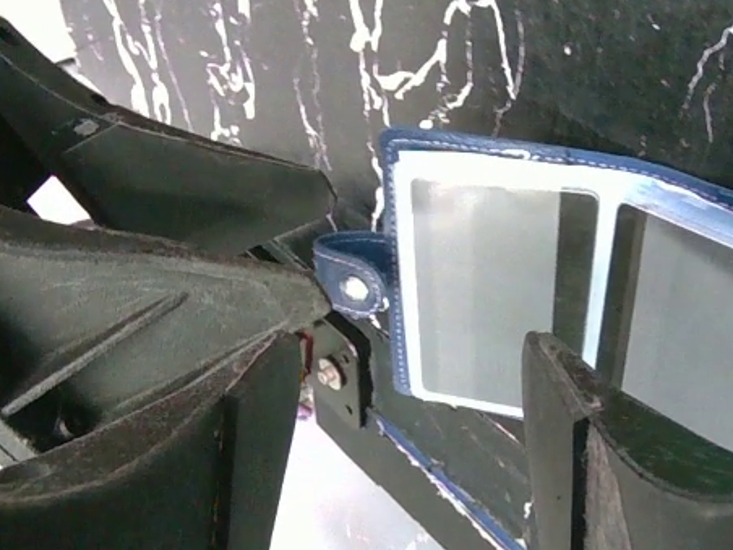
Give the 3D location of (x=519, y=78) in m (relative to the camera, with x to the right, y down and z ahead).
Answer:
(0.046, -0.058, 0.204)

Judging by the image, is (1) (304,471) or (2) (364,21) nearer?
(2) (364,21)

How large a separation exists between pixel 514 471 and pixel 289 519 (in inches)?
14.89

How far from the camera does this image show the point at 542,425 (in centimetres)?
10.7

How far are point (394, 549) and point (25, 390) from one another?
1.077ft

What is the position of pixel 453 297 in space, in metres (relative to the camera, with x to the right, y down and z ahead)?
(0.028, 0.007, 0.222)

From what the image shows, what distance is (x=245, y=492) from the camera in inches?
4.12

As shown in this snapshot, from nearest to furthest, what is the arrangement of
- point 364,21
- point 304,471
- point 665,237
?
point 665,237 < point 364,21 < point 304,471

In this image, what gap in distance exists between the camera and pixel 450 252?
213 millimetres

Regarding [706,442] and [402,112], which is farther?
[402,112]

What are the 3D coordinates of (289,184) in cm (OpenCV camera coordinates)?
(-2.5, -3.0, 23.8)

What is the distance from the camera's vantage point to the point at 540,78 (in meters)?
0.198

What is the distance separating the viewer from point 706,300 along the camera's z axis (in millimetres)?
167

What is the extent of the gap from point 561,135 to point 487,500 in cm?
19.6

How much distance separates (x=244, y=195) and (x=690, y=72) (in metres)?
0.143

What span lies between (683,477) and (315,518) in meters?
0.531

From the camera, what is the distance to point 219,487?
0.093 meters

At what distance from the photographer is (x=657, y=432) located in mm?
85

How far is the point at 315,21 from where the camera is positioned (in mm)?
280

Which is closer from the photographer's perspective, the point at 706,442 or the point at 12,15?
the point at 706,442

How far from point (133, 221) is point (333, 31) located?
4.08 inches

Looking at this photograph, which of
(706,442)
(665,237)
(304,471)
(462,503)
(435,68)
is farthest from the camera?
(304,471)

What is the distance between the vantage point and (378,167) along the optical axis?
28.5 centimetres
